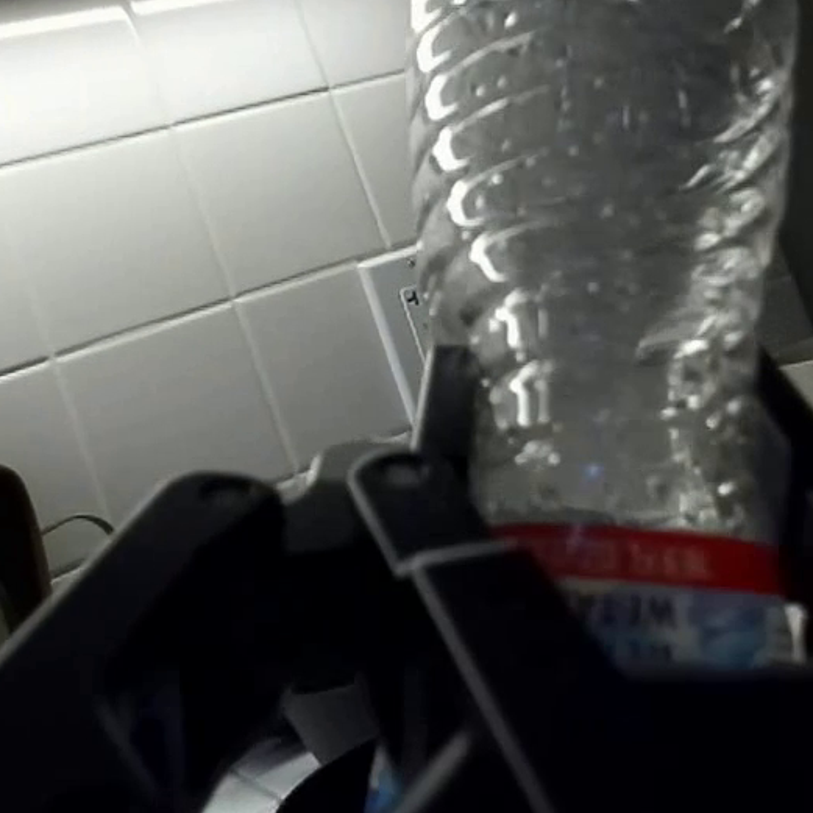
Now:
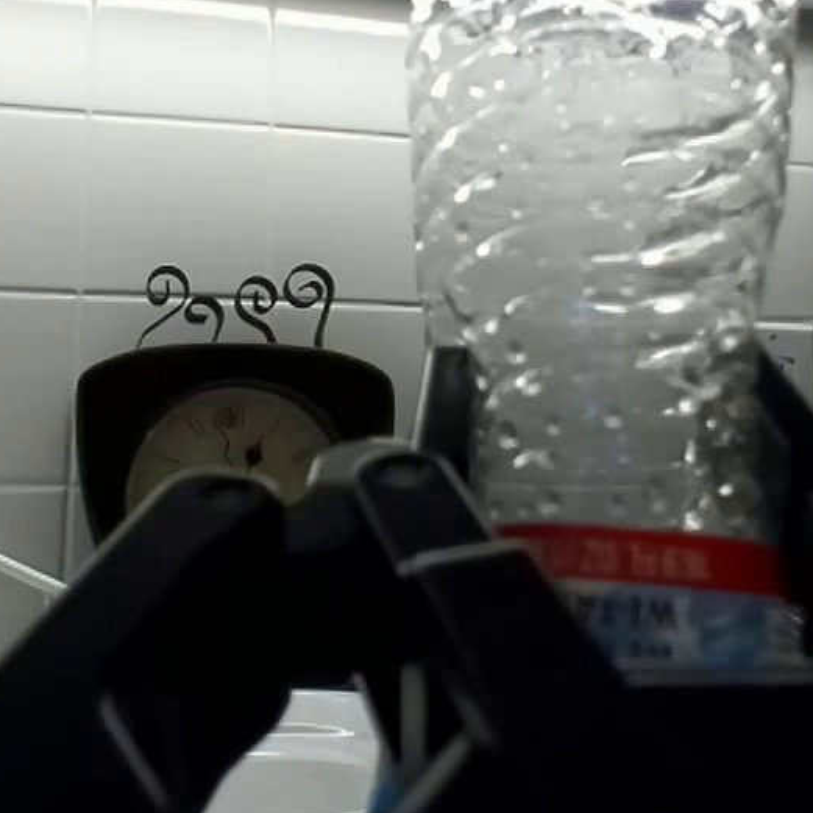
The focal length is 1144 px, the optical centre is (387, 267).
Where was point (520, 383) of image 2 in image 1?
moved
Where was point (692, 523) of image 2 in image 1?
moved
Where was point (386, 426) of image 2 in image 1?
[25, 525]
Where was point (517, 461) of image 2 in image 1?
moved
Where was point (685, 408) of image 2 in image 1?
moved
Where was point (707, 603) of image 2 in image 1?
on the gripper
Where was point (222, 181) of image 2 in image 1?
out of view
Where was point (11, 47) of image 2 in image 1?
out of view
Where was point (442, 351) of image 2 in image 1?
on the gripper
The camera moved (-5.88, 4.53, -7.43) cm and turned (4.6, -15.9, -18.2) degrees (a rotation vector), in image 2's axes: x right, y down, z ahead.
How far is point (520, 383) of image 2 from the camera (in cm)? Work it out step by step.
Match in image 1: it moved, so can't triangulate
Estimated depth ≈ 14.1 cm
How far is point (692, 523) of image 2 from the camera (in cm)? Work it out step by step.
Match in image 1: it moved, so can't triangulate
Estimated depth ≈ 13.0 cm
